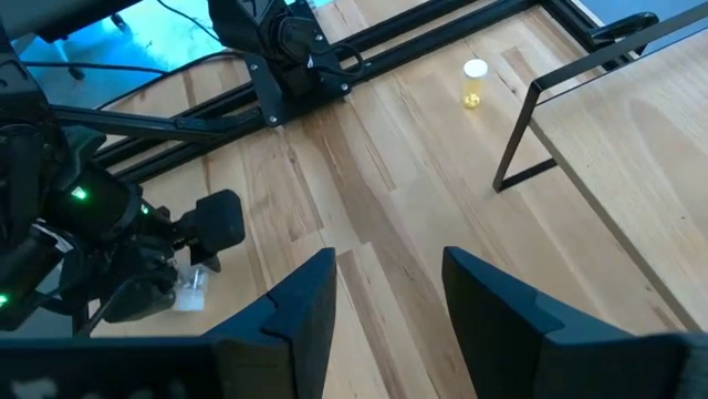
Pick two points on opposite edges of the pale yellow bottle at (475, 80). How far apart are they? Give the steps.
Physical size ≈ 6.4 cm
Opposite edges: (474, 108), (476, 59)
Apparent size = √((476 − 474)² + (108 − 59)²) = 49 px
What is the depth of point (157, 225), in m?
0.32
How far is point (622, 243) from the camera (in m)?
0.24
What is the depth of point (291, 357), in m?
0.06
